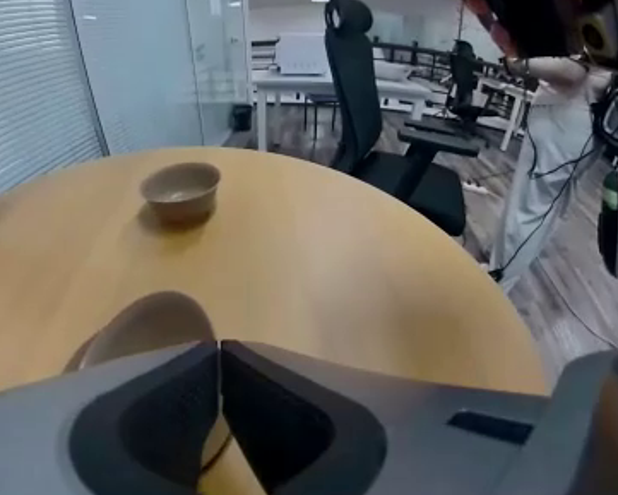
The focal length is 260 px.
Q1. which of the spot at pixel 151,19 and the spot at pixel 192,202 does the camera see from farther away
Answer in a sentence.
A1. Out of the spot at pixel 151,19 and the spot at pixel 192,202, the one further from the camera is the spot at pixel 151,19.

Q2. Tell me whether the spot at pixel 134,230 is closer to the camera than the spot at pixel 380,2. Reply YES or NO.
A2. YES.

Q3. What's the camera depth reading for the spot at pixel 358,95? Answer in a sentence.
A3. Along the camera's viewing axis, the spot at pixel 358,95 is 35.6 inches out.

